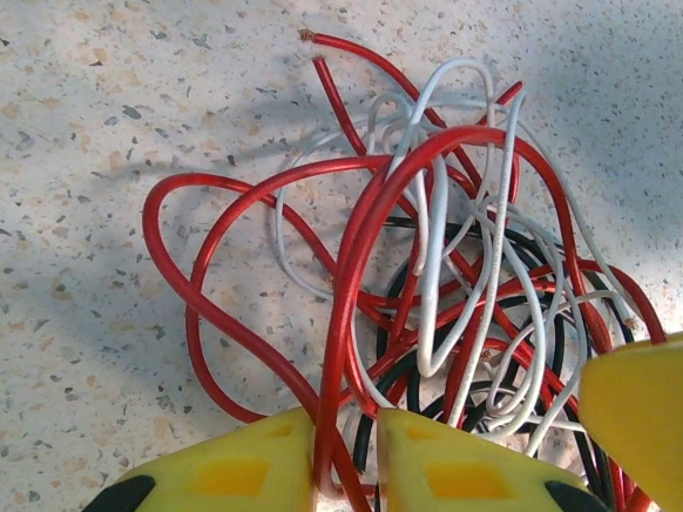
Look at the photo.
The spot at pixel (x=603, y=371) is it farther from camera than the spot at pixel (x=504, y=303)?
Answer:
nope
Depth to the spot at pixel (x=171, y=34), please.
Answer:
5 inches
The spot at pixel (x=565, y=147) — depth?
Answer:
7 inches
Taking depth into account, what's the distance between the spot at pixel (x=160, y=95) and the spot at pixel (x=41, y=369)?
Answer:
3 inches
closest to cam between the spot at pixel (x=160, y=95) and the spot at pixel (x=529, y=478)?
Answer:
the spot at pixel (x=529, y=478)
